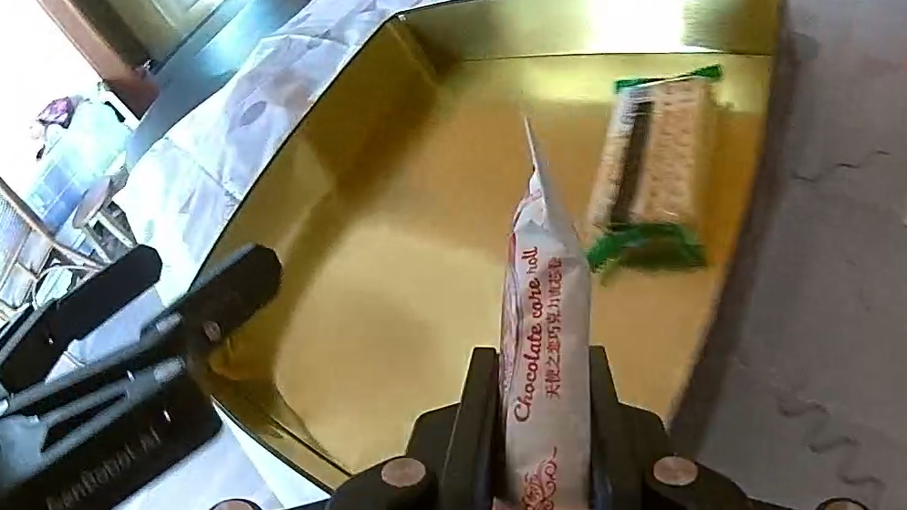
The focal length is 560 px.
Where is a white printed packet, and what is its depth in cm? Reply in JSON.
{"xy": [540, 504], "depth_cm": 8.6}
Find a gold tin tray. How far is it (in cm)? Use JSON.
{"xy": [389, 200], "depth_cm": 33.0}
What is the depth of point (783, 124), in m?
0.25
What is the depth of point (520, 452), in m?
0.09
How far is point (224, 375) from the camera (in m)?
0.29
